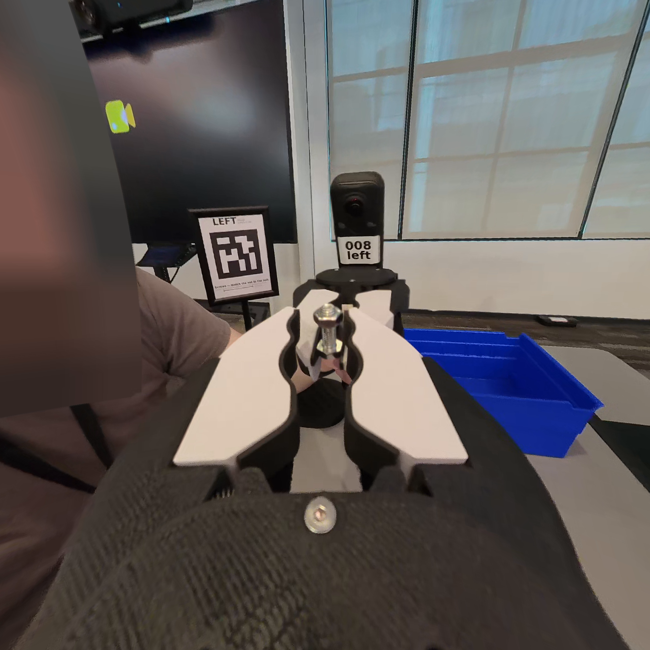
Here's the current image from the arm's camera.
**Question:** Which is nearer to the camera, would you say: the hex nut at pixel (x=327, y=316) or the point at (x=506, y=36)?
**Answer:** The closer one is the hex nut at pixel (x=327, y=316).

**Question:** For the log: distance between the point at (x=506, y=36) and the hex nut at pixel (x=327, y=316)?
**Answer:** Roughly 3.24 metres in a straight line.

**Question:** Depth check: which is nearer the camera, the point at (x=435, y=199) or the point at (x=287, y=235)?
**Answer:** The point at (x=287, y=235) is nearer.

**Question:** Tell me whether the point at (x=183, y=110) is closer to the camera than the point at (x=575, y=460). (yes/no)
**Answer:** no

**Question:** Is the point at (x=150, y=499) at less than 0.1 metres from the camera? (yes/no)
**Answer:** yes

